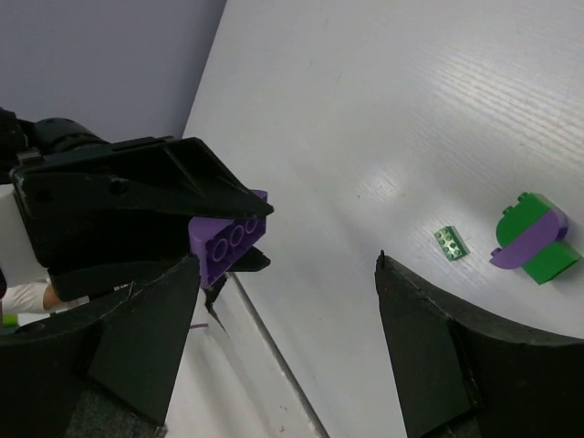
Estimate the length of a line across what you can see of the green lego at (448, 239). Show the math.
Physical size ≈ 3.3 cm
Endpoints: (441, 228), (459, 257)
Size in pixels = √((459 − 441)² + (257 − 228)²) = 34 px
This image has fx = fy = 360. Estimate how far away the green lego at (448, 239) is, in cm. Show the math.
Distance from the camera = focal length × physical size ÷ size in pixels = 360 × 3.3 ÷ 34 = 34.9 cm
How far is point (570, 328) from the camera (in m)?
0.288
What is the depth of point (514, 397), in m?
0.056
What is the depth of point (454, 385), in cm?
7.2
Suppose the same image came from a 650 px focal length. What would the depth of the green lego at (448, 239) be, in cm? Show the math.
Distance from the camera = focal length × physical size ÷ size in pixels = 650 × 3.3 ÷ 34 = 63.1 cm
